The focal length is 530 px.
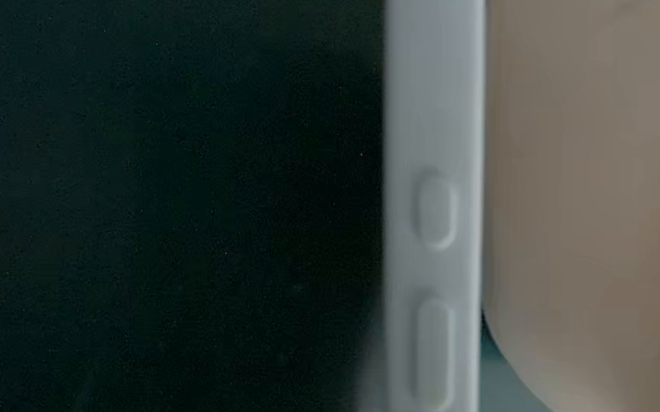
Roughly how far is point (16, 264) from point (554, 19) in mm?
101

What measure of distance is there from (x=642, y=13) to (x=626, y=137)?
0.018 m

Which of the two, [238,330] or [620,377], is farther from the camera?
[238,330]

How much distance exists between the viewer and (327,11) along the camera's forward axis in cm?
11.7

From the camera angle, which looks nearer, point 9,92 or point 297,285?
point 9,92

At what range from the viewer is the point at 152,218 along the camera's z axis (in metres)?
0.100

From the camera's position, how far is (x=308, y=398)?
0.120 meters

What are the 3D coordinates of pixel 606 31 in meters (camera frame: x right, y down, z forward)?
(0.049, -0.029, 0.090)

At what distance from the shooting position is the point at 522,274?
0.111 m

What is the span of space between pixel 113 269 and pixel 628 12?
0.096m

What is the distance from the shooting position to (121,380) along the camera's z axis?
9.9cm

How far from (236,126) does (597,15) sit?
68 mm

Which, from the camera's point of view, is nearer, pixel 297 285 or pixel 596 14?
pixel 596 14

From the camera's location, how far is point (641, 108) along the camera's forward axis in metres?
0.082

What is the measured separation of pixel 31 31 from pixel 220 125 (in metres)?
0.029

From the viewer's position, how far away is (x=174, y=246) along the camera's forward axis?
0.102m

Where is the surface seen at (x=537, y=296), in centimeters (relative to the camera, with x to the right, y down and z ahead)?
(4.5, 1.8, 10.7)

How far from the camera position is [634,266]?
8.3cm

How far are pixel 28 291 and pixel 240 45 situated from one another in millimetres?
53

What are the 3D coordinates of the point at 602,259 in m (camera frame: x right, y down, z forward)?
(0.050, 0.009, 0.090)

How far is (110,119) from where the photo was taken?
0.096 m
